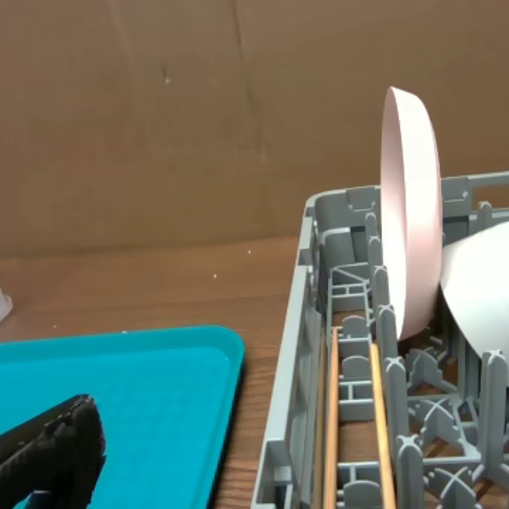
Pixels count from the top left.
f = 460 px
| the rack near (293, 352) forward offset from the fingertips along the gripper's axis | 0.133 m |
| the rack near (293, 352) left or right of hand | left |
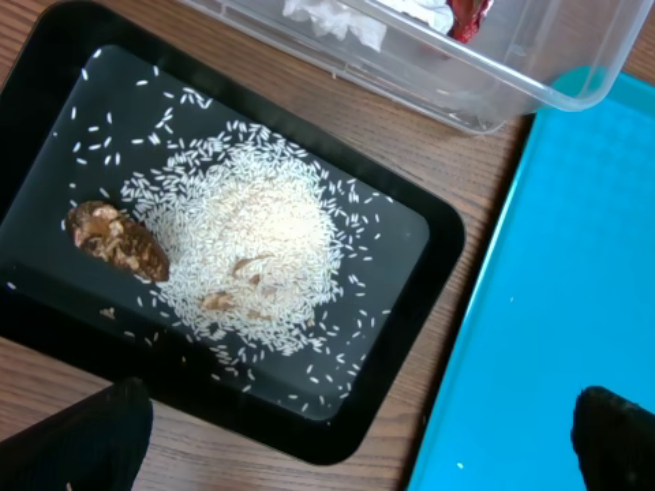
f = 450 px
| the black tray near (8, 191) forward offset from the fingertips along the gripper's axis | 0.179 m |
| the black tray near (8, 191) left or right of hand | left |
